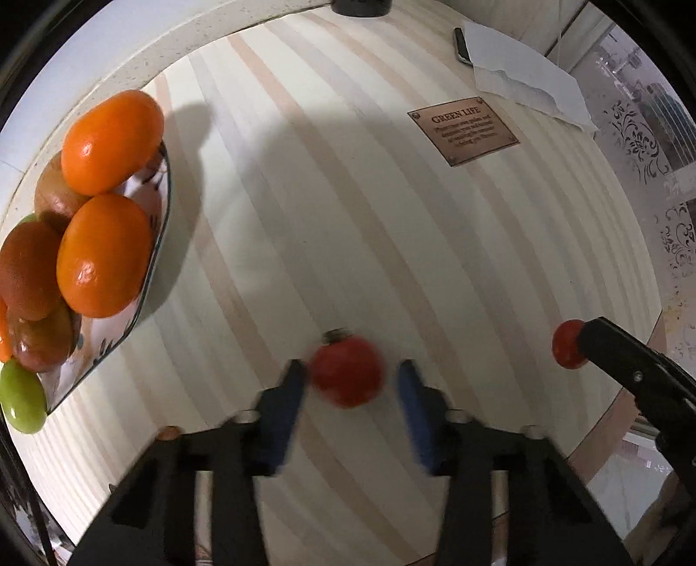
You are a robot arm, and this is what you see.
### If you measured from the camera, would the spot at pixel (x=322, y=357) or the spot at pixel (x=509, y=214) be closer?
The spot at pixel (x=322, y=357)

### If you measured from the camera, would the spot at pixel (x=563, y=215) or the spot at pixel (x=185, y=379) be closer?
The spot at pixel (x=185, y=379)

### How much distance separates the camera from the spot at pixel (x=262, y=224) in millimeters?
Approx. 140 mm

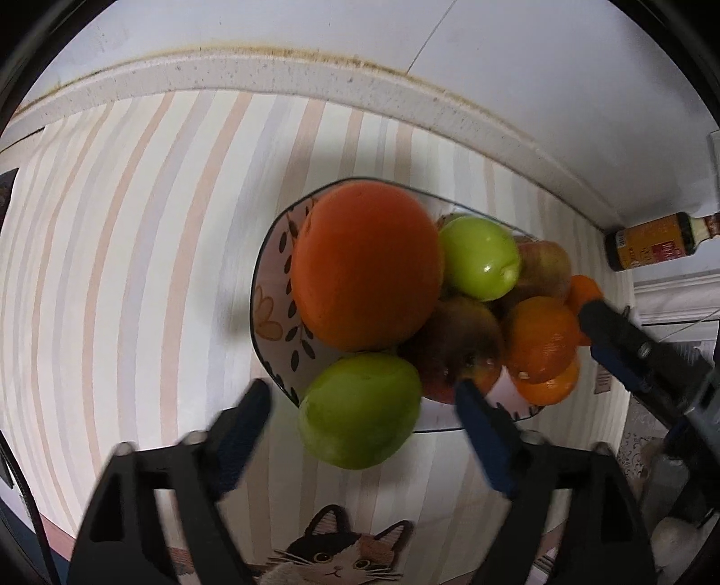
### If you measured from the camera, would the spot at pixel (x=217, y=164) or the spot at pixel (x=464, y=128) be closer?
The spot at pixel (x=217, y=164)

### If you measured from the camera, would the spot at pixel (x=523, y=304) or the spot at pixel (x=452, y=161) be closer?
The spot at pixel (x=523, y=304)

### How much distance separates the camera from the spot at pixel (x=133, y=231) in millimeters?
Approx. 142 mm

